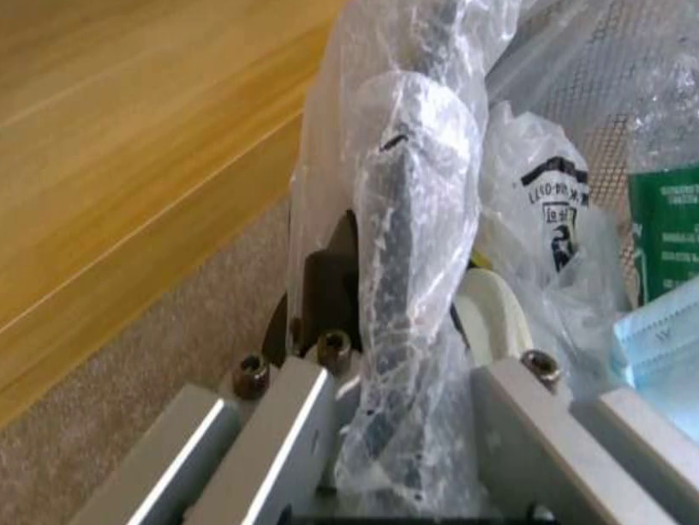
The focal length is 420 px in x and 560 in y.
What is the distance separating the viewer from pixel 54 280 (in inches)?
10.80

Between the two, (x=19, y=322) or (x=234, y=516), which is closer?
(x=234, y=516)

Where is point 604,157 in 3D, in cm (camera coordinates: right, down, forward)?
(11.6, -3.6, 19.5)

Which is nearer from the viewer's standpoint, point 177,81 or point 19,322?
point 19,322

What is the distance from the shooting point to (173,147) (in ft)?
1.132

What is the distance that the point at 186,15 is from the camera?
406mm

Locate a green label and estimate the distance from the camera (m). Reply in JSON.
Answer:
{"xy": [682, 220], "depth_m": 0.165}

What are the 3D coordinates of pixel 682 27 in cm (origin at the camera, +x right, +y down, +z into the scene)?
(13.0, -6.9, 16.8)

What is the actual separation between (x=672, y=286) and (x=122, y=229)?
1.059ft

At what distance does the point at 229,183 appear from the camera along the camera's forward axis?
0.356 m

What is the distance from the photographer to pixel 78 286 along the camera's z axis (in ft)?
0.926

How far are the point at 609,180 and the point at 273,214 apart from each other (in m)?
0.290

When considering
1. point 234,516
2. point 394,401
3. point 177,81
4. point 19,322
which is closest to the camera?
point 234,516

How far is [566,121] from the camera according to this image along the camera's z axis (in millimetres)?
200

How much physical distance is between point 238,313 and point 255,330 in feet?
0.066

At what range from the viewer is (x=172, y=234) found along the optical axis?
12.94 inches

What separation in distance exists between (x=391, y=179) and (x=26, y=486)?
13.46 inches

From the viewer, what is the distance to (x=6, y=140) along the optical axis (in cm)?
30.8
